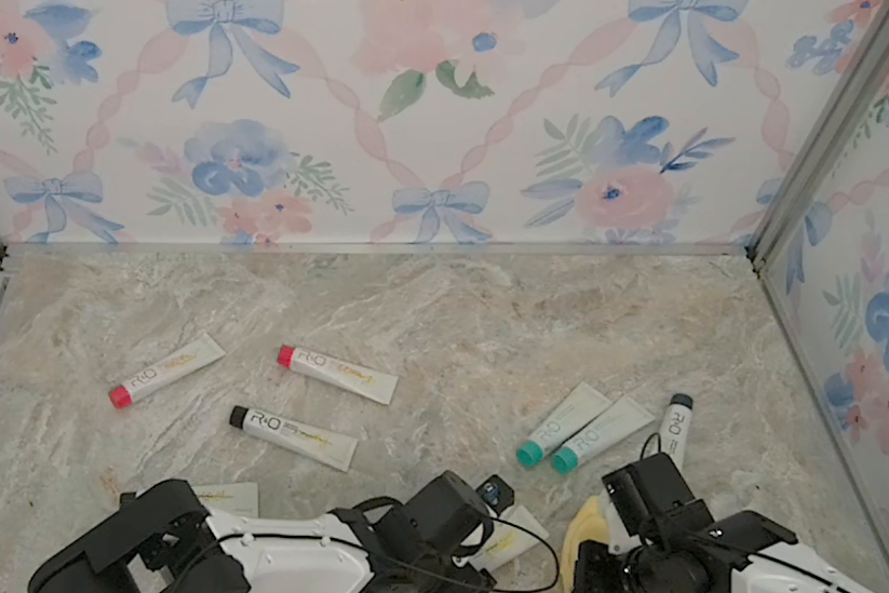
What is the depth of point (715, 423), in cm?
104.3
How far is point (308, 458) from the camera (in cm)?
100.6
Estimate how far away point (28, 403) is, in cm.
106.4
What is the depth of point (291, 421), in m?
1.044
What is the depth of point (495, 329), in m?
1.139
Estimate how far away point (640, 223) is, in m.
1.238
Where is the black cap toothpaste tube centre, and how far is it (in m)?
(328, 447), 1.020 m
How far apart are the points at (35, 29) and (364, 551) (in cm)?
75.0
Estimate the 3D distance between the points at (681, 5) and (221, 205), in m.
0.660
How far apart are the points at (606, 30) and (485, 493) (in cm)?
59.5
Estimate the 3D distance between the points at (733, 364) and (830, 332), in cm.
14.5
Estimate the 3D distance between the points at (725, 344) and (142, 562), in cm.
90.2
